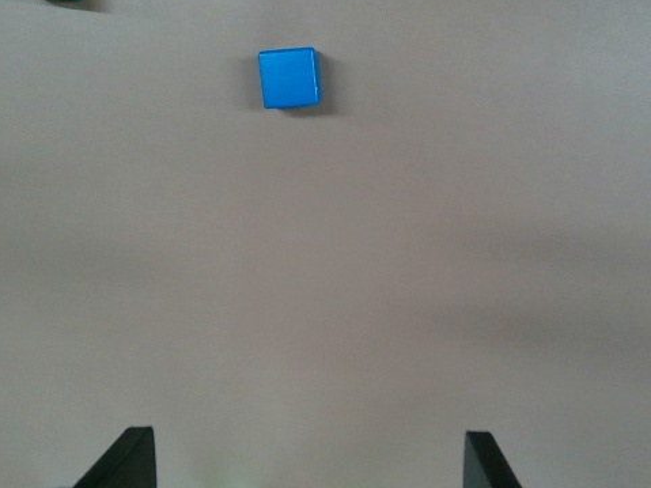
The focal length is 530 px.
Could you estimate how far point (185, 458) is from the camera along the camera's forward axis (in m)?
0.66

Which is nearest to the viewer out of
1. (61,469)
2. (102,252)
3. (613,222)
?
(613,222)

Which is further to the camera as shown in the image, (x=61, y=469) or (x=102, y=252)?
(x=61, y=469)

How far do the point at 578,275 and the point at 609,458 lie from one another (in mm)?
252

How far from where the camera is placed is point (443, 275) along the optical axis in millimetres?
569

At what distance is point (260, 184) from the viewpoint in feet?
1.81

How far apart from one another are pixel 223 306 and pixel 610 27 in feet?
1.59

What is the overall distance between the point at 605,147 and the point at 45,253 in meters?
0.61

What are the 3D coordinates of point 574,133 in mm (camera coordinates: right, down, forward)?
(249, -110, 515)

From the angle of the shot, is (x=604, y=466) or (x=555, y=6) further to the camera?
(x=604, y=466)

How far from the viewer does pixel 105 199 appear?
1.866ft

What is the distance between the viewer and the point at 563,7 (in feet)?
1.58

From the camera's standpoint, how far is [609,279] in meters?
0.56

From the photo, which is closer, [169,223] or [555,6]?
[555,6]

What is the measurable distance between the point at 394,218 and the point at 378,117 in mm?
105

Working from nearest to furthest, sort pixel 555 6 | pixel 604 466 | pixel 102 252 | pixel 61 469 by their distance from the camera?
pixel 555 6, pixel 102 252, pixel 604 466, pixel 61 469

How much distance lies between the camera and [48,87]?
0.54m

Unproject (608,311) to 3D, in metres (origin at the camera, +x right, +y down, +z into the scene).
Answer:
(0.315, 0.076, 0.569)

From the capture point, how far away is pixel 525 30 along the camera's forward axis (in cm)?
49.1

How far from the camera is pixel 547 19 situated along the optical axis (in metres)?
0.49

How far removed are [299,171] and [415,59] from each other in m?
0.16

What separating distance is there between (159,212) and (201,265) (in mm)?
72

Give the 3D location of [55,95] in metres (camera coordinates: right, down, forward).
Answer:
(-0.271, -0.149, 0.539)
